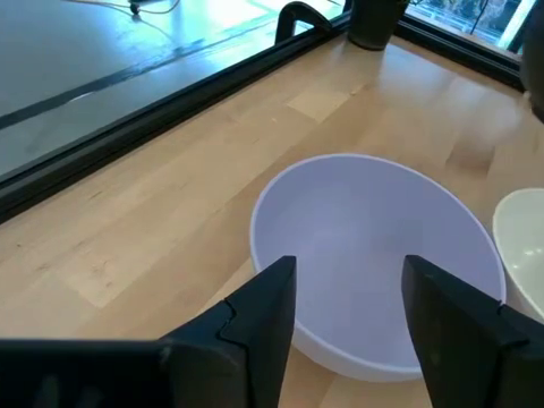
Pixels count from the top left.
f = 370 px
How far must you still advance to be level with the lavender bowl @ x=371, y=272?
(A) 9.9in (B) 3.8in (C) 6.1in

(C) 6.1in

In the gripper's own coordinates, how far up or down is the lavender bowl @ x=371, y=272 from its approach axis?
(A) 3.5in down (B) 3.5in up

(A) 3.5in down

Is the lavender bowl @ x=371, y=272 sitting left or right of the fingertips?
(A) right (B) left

(A) right

